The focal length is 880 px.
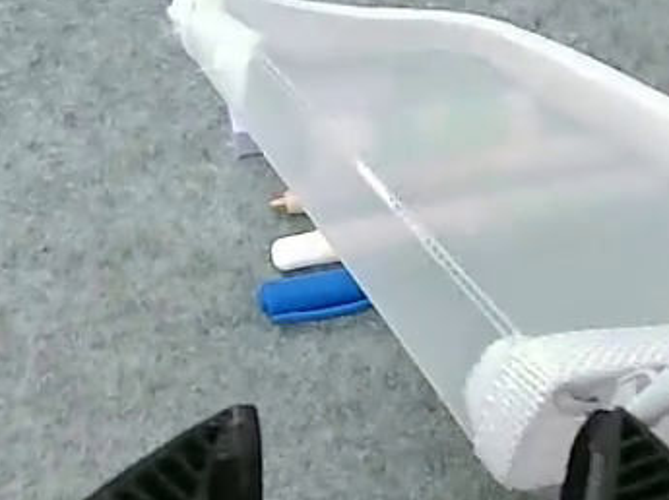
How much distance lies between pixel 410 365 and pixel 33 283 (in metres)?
0.128

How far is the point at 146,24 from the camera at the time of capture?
1.139 feet

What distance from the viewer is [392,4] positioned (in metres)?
0.361

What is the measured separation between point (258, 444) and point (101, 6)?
10.66 inches

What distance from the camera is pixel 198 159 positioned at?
0.318 metres

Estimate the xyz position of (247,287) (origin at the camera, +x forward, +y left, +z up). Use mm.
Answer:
(295, 29, -13)

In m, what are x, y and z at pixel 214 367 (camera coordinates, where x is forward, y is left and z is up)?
(0.280, 0.039, -0.038)

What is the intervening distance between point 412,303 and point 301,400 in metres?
0.097

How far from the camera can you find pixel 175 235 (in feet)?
0.993

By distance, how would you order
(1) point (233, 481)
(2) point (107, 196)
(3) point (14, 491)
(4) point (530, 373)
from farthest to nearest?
(2) point (107, 196), (3) point (14, 491), (4) point (530, 373), (1) point (233, 481)

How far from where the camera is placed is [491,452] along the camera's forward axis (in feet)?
0.538

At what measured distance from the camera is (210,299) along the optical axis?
292 mm

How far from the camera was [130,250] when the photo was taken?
0.298 metres

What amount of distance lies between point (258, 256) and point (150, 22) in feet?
0.371

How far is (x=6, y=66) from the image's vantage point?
332 millimetres

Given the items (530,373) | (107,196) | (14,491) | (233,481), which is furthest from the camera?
(107,196)

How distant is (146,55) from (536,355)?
23.4 cm

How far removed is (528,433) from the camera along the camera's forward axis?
0.157 m

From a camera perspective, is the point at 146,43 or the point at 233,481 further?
the point at 146,43

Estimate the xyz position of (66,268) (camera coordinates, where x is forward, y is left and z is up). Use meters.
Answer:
(0.294, 0.090, -0.006)

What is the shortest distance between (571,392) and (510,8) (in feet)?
0.811

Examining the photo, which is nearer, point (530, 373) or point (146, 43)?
point (530, 373)

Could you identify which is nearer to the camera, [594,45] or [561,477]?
[561,477]
